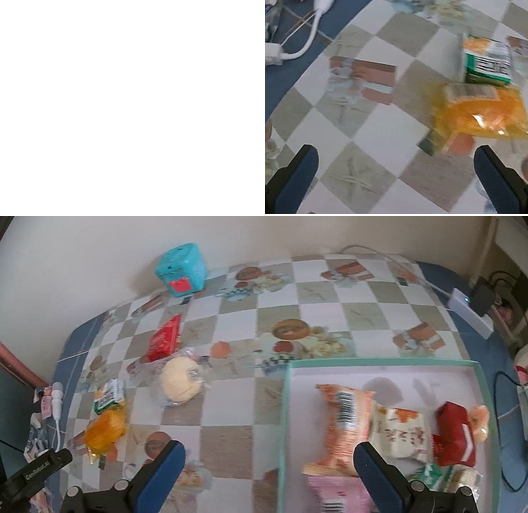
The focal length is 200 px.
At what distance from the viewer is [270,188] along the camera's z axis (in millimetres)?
68

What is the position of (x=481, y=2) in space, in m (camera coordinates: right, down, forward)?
(0.132, -0.158, 0.257)

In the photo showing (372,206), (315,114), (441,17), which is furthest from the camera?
(441,17)

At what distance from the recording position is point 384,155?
0.689ft

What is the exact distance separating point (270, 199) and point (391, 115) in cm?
16.8

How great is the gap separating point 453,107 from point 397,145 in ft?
0.246

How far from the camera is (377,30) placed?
260mm

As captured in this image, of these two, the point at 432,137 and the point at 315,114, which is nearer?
the point at 432,137

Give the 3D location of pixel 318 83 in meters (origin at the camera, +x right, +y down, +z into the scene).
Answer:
(-0.103, -0.030, 0.246)

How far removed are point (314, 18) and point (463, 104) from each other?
25.5 centimetres

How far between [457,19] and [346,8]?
0.173 metres

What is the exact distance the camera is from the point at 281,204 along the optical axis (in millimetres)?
65

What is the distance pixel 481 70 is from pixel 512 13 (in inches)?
5.68

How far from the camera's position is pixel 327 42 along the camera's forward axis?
265 millimetres

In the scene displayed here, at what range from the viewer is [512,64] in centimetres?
22.2

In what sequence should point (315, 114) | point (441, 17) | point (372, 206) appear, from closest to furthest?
point (372, 206)
point (315, 114)
point (441, 17)

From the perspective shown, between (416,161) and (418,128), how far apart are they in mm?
35

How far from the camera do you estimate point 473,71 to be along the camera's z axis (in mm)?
198

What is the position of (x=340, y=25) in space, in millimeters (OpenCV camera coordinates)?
(-83, -120, 272)

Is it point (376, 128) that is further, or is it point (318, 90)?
point (318, 90)

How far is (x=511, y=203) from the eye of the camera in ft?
0.218

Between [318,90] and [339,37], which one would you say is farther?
[339,37]

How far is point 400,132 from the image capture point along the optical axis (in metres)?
0.216
